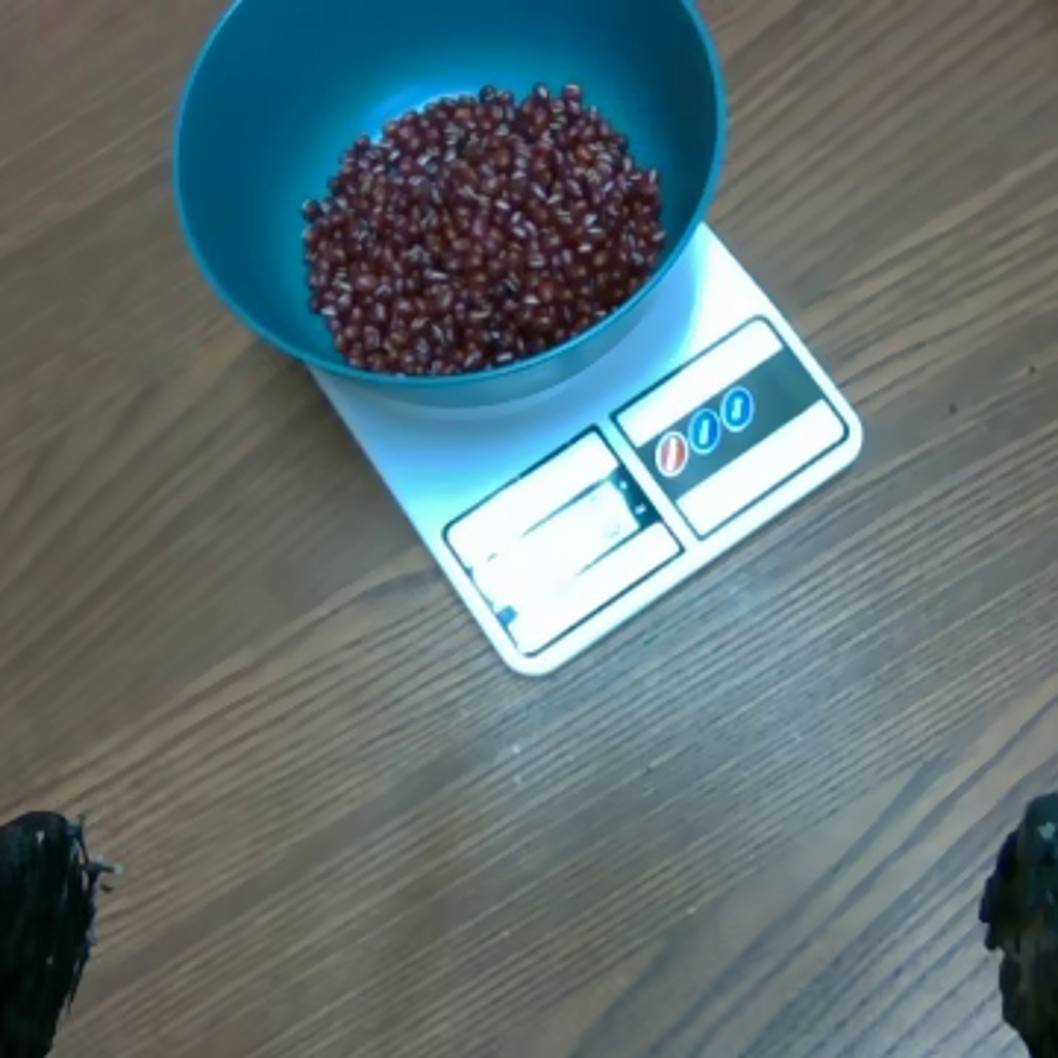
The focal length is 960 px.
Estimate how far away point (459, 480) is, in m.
0.345
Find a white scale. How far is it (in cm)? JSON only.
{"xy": [580, 489], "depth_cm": 34.2}
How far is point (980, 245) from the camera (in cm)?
37.0
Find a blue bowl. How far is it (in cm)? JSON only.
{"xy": [318, 69], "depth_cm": 33.4}
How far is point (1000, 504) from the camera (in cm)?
34.5
